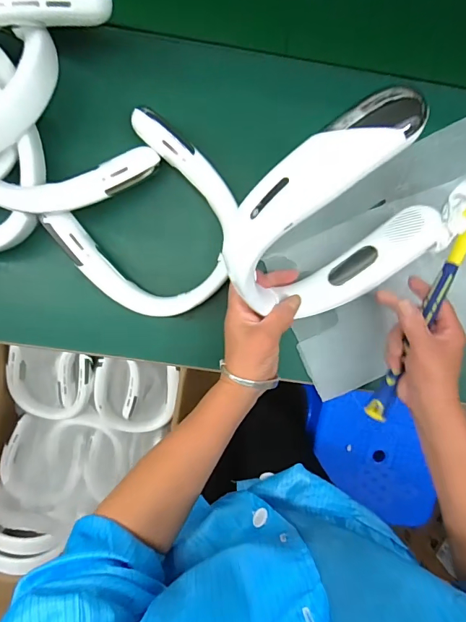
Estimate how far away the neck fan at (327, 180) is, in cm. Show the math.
Opposite edges: (223, 254), (428, 110)
True size ≈ 23.9 cm
Size in pixels = √((428 - 223)² + (254 - 110)²) = 251 px
Focal length ≈ 420 px
Distance = focal length · true size / size in pixels = 420 · 23.9 / 251 = 40.0 cm
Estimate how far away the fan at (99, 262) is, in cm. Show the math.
Opposite edges: (53, 214), (172, 317)
True size ≈ 18.6 cm
Size in pixels = √((172 - 53)² + (317 - 214)²) = 157 px
Distance = focal length · true size / size in pixels = 420 · 18.6 / 157 = 49.8 cm
